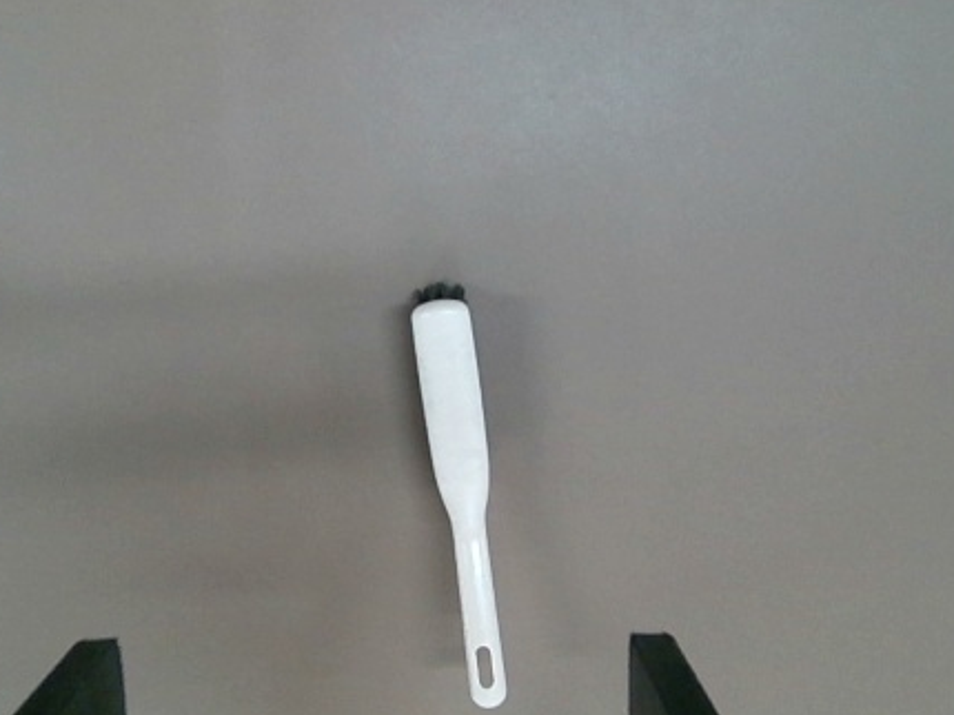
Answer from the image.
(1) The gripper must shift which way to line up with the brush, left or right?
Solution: right
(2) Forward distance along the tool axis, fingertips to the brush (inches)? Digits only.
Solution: 16.4
